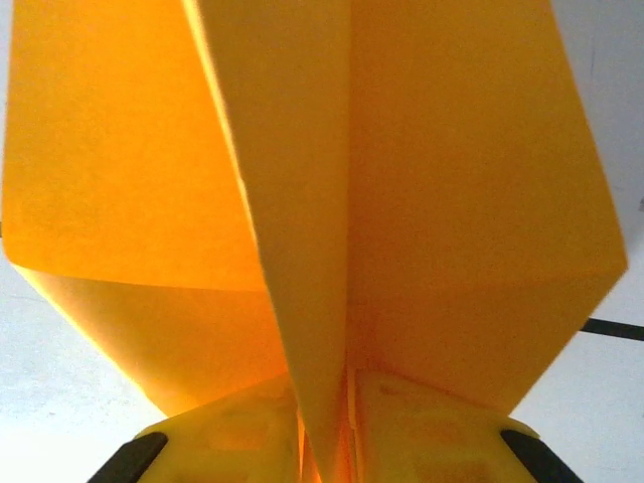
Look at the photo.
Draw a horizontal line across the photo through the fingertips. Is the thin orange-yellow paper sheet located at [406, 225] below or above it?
above
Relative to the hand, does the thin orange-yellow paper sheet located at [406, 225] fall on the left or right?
right
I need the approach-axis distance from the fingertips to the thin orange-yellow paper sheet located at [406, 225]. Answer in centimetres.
0.7
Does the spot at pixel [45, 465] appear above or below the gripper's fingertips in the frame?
below
